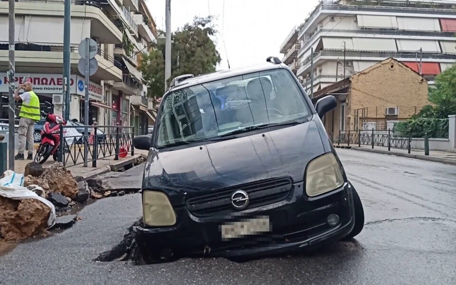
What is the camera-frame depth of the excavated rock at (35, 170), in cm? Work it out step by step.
Opposite edges: (24, 169), (43, 169)
Physical size across the view ≈ 29.3 cm
Apparent size = 43 − 24 = 19 px
Focal length ≈ 450 px
Depth = focal length × physical size / apparent size = 450 × 29.3 / 19 = 693.9 cm
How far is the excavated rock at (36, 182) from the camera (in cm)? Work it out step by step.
Opposite edges: (24, 178), (49, 187)
Physical size across the view ≈ 38.3 cm
Apparent size = √((49 − 24)² + (187 − 178)²) = 27 px
Depth = focal length × physical size / apparent size = 450 × 38.3 / 27 = 638.3 cm
